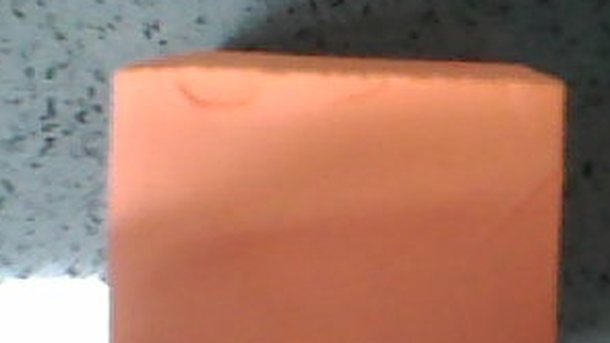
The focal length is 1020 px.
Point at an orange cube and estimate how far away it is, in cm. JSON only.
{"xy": [333, 273], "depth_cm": 13.5}
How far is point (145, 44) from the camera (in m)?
0.196
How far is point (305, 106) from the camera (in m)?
0.136
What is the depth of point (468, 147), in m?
0.133
